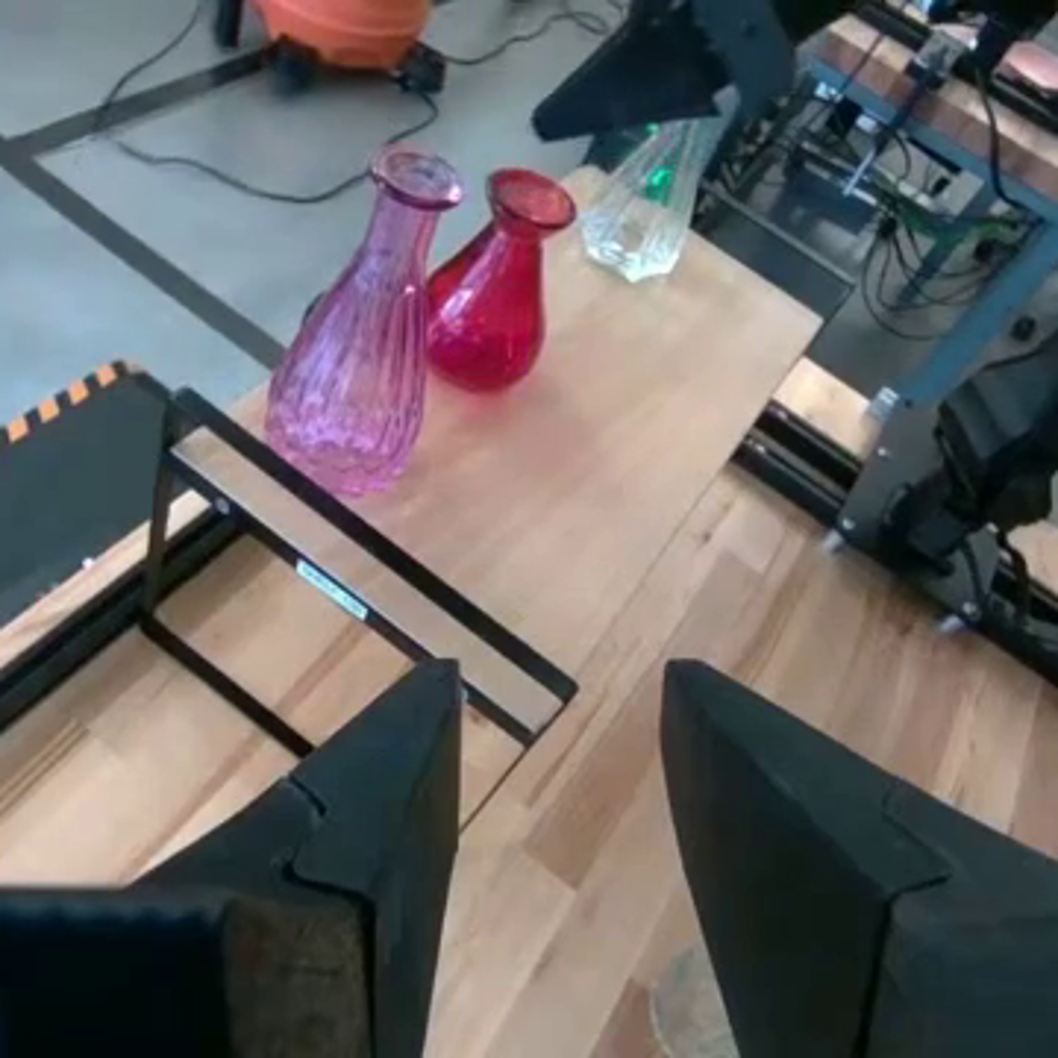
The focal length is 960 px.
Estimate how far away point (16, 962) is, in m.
0.035
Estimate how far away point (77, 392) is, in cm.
163.4
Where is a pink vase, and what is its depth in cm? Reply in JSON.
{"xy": [348, 380], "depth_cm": 39.2}
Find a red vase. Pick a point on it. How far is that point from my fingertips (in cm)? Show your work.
Where the fingertips would meet: at (576, 704), depth ≈ 11.0 cm
Red vase: at (486, 289), depth ≈ 45.7 cm
Forward = object depth - fingertip depth = 45.7 - 11.0 = 34.7 cm
Right of the fingertips ≈ -1.1 cm
Down from the fingertips ≈ -13.8 cm
Straight-line distance = √(forward² + right² + down²) = √(34.7² + (-1.1)² + (-13.8)²) = 37.4 cm
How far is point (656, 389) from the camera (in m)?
0.542
